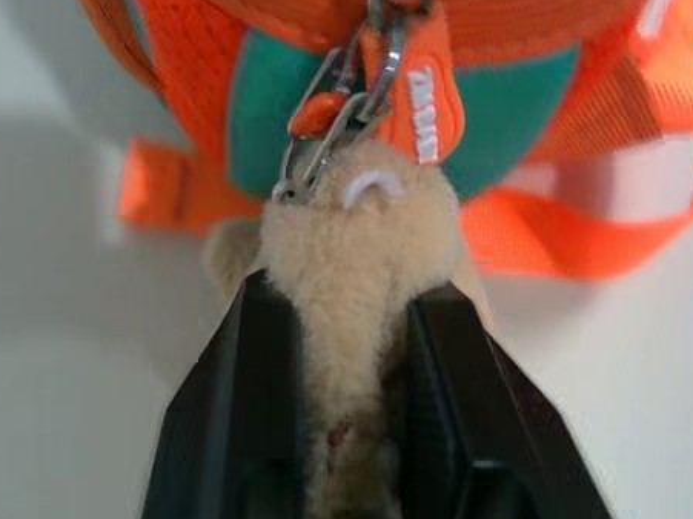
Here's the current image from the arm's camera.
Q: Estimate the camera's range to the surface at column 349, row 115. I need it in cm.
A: 7.9
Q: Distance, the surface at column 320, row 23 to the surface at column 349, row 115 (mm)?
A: 13
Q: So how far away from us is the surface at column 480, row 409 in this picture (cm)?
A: 6.5
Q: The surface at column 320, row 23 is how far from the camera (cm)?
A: 7.9
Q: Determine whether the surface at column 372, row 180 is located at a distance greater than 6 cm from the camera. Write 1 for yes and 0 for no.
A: 1
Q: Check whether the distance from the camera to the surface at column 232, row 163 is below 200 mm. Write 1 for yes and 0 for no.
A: 1
